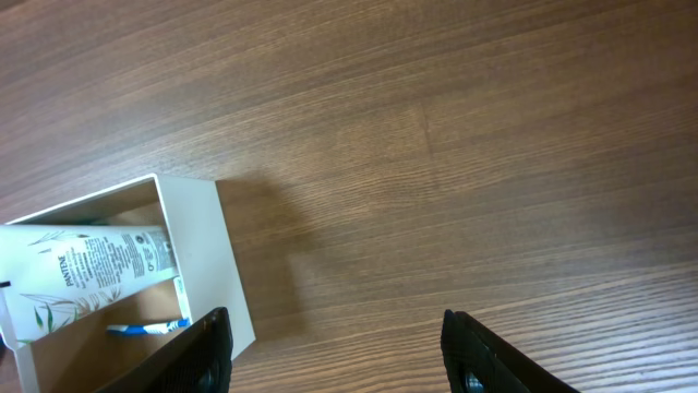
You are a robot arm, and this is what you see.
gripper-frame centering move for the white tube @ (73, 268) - 18.6 centimeters left, 7.3 centimeters down
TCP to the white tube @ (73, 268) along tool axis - 12.4 centimeters
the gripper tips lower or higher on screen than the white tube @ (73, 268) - lower
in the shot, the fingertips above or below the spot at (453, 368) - above
